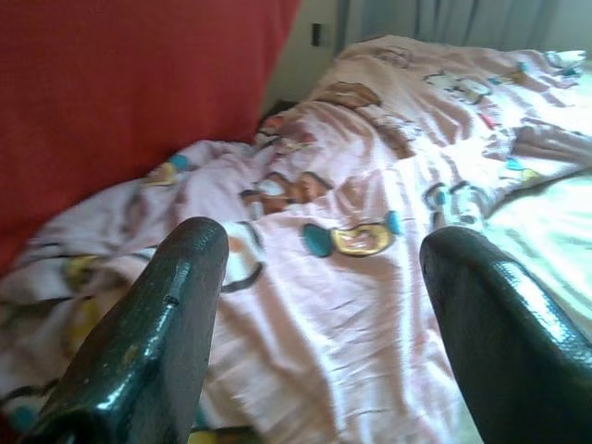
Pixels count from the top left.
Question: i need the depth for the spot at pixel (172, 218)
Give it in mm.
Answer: roughly 452 millimeters

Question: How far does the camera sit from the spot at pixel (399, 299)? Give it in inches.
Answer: roughly 16.1 inches

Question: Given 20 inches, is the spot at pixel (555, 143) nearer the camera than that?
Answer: no

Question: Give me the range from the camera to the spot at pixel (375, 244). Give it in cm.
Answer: roughly 45.3 centimeters

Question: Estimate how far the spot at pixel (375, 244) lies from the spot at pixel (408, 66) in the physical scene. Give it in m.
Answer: roughly 0.818 meters

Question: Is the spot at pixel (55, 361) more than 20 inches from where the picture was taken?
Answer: no

